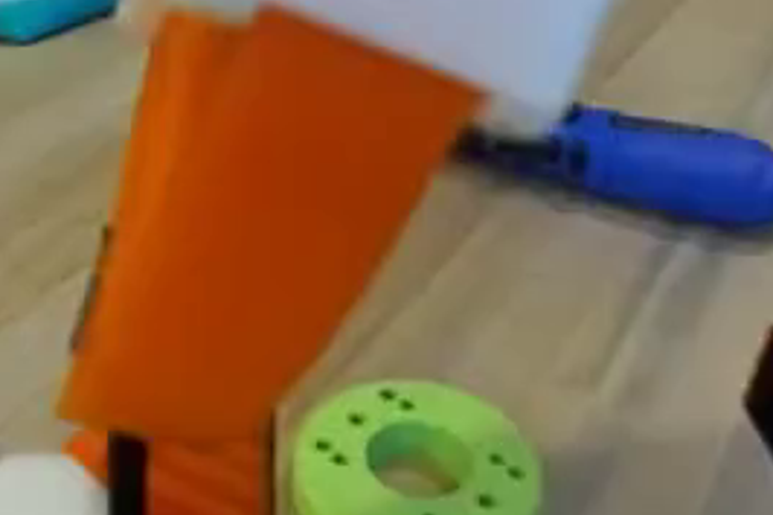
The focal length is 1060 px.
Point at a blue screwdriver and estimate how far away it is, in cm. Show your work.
Location: (693, 173)
Opposite edges: (651, 211), (667, 122)
Span in the image = √((667 - 651)² + (211 - 122)²) = 90 px
Physical span ≈ 4.4 cm
Distance from the camera = focal length · physical span / span in the image = 1060 · 4.4 / 90 = 51.8 cm
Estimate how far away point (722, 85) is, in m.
0.673
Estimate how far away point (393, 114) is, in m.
0.081
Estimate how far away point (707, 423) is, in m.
0.423
